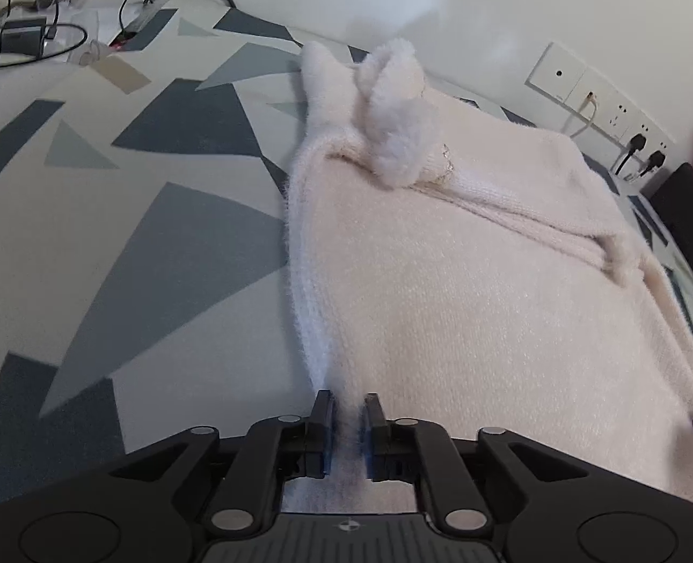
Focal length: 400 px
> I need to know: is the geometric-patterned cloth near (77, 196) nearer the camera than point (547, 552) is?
no
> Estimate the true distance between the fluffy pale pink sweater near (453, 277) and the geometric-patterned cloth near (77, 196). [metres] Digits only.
0.230
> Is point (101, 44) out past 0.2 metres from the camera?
yes
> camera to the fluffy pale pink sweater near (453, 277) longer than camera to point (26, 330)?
yes
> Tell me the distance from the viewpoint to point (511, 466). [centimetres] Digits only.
7.4
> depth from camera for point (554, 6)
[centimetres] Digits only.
44.7
